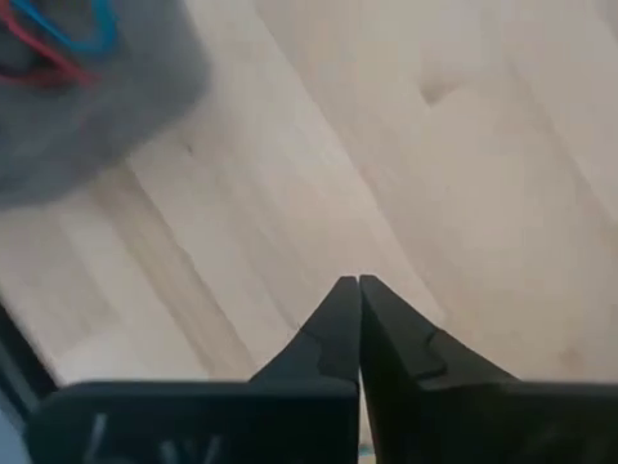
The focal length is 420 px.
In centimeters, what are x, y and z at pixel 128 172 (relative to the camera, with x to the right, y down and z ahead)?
(-9.0, -3.0, 20.8)

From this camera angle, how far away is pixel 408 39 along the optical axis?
19.8cm

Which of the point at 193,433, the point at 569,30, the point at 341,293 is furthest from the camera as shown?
the point at 569,30

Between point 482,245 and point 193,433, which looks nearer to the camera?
point 193,433

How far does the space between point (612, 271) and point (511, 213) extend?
0.057m

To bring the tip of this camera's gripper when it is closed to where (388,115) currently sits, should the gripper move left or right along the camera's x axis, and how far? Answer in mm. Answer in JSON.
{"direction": "right", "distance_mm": 26}

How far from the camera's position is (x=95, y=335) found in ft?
0.701

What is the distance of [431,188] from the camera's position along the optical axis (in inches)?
7.90

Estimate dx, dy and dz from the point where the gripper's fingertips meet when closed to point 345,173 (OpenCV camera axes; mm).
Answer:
(5, -46, 93)

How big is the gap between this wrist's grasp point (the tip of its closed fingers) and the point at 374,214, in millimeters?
99

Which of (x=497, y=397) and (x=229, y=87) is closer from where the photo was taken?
(x=497, y=397)

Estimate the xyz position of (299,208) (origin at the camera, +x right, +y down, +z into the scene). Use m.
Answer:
(-0.005, -0.012, 0.204)

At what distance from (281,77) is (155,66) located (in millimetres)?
62

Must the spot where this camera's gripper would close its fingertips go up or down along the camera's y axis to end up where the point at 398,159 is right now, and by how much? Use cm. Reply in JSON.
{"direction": "up", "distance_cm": 5.3}

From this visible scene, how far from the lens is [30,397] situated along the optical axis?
215 millimetres

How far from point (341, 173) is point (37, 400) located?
7.60 inches

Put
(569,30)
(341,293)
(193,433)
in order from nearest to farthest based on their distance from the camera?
(193,433)
(341,293)
(569,30)

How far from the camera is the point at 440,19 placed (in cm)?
19.7

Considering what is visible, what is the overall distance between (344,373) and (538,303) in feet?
0.583

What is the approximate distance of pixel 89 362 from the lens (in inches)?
8.46

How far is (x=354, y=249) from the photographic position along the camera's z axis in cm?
20.3

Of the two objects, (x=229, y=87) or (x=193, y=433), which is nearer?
(x=193, y=433)

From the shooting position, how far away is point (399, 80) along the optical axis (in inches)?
7.82

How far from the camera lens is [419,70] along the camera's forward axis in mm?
198

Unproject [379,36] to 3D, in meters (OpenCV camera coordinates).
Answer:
(0.034, -0.093, 0.198)

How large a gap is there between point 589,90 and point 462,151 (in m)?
0.067

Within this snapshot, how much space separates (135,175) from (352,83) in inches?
4.54
